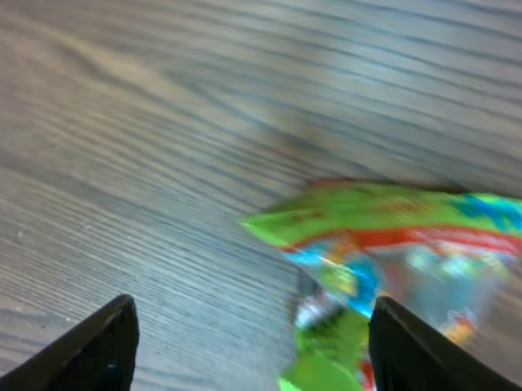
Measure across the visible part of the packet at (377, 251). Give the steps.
Physical size ≈ 13.4 cm
Opposite edges: (249, 230), (508, 274)
Apparent size = √((508 − 249)² + (274 − 230)²) = 263 px
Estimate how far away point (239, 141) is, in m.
0.196
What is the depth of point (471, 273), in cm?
19.6
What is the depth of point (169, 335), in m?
0.228
